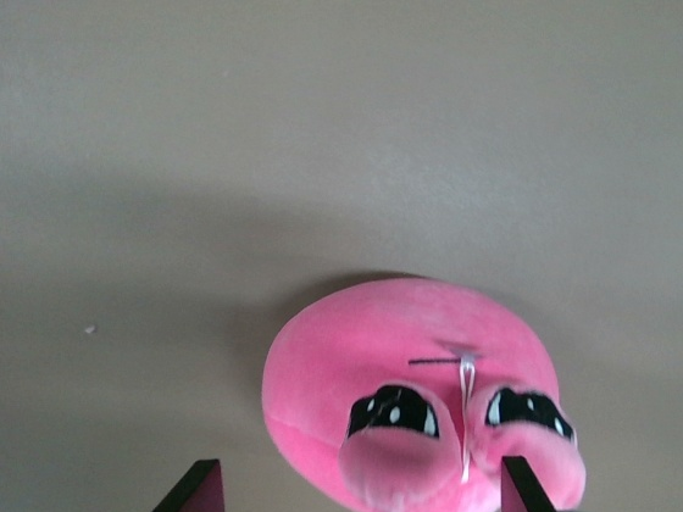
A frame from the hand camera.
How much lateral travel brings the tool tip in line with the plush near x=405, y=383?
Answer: right by 17 mm
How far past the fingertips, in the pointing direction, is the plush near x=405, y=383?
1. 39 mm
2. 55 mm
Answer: 2
